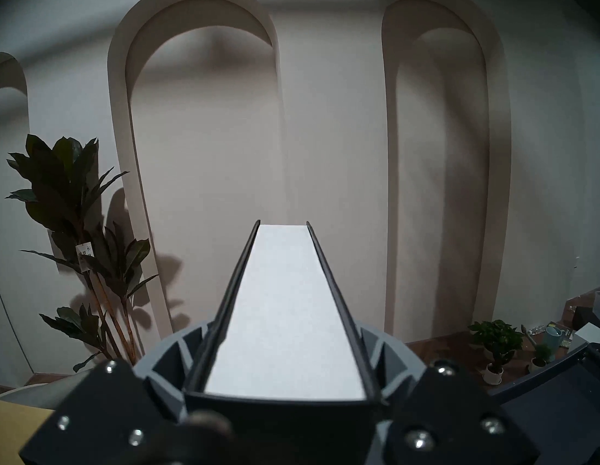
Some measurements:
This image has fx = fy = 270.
Query: Compare point column 432, row 164 with point column 423, row 324: which one is closer to the camera? Answer in a sentence.
Result: Point column 432, row 164 is the nearer one.
Query: Which is nearest the camera out of point column 484, row 271 and point column 128, row 98? Answer in a sentence.
Result: It's point column 128, row 98.
Query: how far is it point column 226, row 64 to point column 128, row 98
Roughly is fine. Tell me briefly.
Result: Just about 55cm.
Query: Estimate the true distance between point column 432, row 164 and point column 235, row 225. Roughly is fine. Tell me briefly.
Result: Straight line: 121cm.
Query: How far away does point column 26, row 278 sit from the point where this was shot? Roughly is fine. Answer in a sentence.
Result: It's 135cm away.
